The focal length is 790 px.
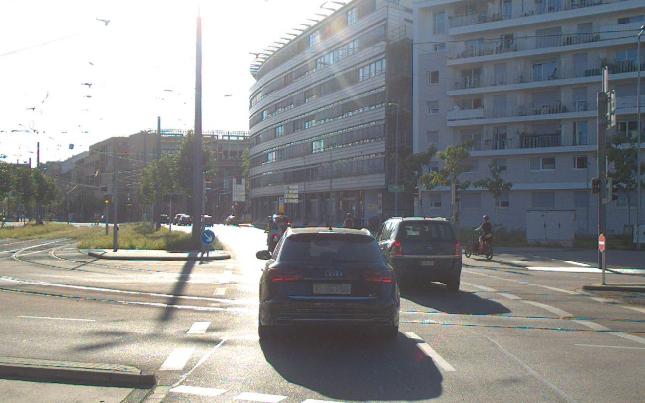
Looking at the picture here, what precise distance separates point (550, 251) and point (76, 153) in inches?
1175

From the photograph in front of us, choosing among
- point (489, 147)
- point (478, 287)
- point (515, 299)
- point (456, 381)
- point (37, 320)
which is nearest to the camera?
point (456, 381)

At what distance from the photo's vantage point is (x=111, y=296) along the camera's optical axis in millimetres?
17393

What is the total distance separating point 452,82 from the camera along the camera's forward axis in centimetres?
7437

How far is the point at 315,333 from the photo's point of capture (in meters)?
9.49

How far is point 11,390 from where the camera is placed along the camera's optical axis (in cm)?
744

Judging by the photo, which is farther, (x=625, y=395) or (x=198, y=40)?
(x=198, y=40)

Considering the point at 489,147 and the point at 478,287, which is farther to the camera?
the point at 489,147

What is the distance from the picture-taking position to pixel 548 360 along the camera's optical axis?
8943 mm

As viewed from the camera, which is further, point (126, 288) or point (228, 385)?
point (126, 288)

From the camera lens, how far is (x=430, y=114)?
76097 millimetres

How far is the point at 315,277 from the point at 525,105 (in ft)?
211

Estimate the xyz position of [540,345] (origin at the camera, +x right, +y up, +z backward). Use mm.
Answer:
(2801, -1765, -10016)

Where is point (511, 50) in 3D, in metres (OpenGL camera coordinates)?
(17.20, 13.12, -71.35)

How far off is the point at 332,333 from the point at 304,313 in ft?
1.69

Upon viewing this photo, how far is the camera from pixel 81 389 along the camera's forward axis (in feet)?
24.4

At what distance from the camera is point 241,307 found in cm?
1529

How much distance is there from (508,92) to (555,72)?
463 centimetres

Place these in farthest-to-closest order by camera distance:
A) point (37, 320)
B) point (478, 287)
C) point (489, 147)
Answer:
1. point (489, 147)
2. point (478, 287)
3. point (37, 320)

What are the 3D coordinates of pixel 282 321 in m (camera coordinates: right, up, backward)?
(-0.47, -1.34, -9.22)

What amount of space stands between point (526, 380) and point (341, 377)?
73.3 inches

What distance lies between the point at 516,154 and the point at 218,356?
6347 centimetres

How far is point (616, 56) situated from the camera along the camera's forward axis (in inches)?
2584
